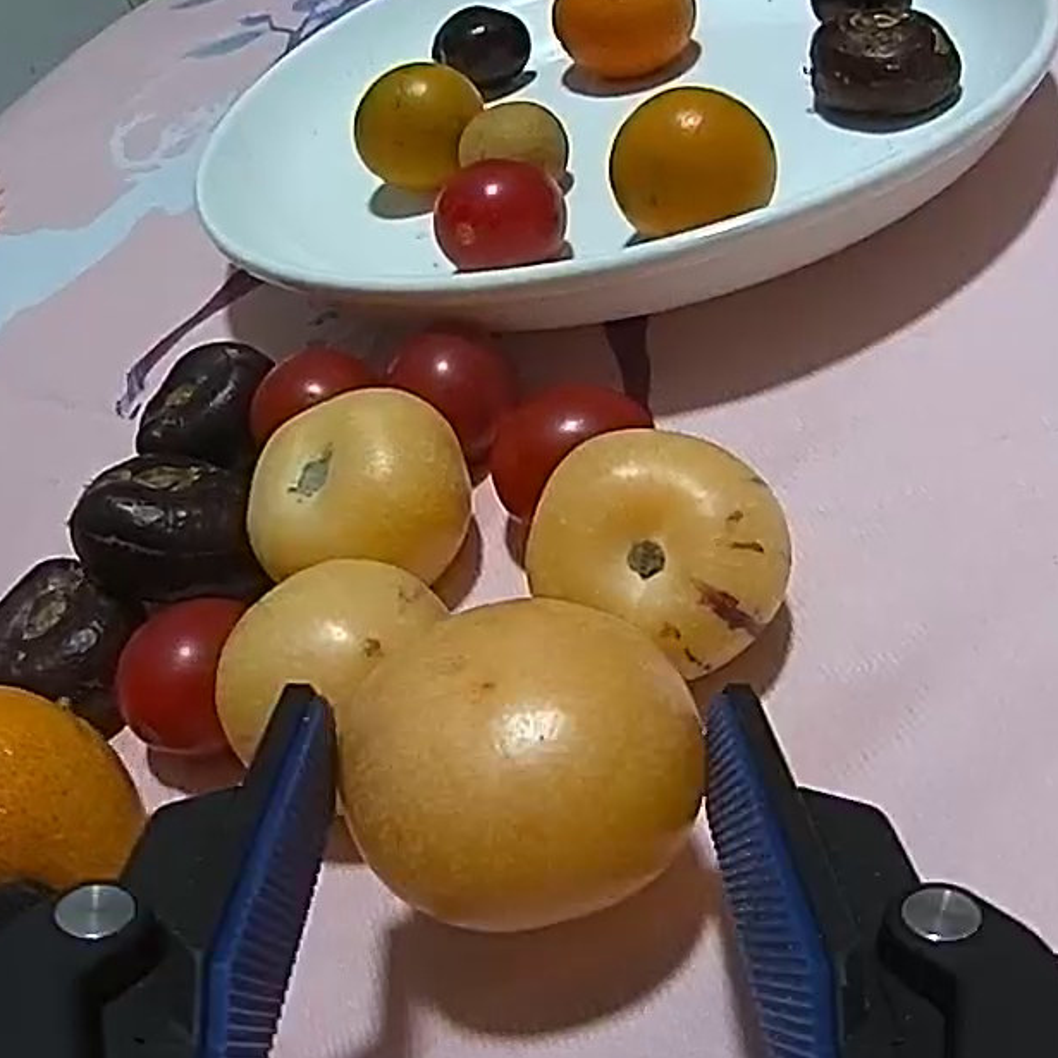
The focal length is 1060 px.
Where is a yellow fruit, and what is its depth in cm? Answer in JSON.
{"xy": [522, 764], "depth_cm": 11.0}
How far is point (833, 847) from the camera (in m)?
0.09
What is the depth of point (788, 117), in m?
0.28
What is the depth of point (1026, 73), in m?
0.21
